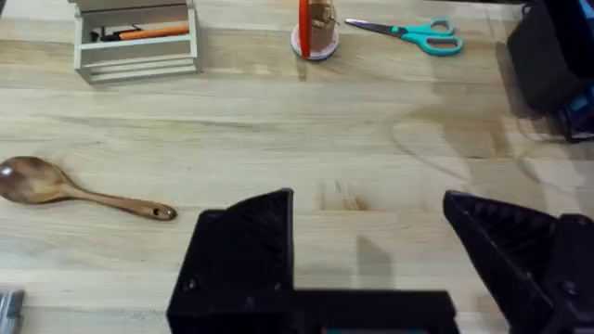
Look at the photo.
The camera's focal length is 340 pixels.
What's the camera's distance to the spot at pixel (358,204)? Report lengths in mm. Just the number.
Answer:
504
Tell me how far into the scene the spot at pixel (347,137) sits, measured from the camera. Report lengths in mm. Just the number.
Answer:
539
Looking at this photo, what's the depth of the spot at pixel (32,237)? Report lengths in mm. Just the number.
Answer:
468
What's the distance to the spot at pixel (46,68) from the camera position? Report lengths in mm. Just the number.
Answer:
558
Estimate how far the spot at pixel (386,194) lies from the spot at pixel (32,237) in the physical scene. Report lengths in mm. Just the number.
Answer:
508
